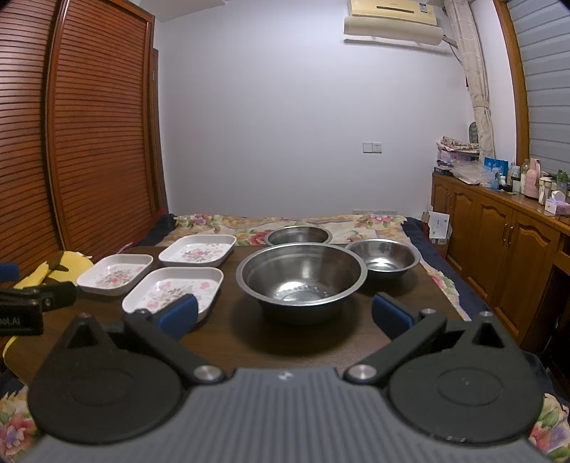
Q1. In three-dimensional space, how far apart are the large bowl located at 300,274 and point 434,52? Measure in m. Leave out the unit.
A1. 2.60

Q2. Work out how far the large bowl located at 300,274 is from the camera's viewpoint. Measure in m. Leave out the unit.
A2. 0.42

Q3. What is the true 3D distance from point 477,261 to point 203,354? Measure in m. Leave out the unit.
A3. 1.79

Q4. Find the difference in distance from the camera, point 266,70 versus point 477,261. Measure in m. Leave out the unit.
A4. 0.57

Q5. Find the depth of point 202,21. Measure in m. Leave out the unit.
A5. 1.85

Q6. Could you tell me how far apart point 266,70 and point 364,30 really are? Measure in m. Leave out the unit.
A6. 0.96

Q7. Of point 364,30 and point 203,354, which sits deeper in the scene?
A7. point 364,30

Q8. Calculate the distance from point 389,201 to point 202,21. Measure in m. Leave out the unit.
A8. 2.54

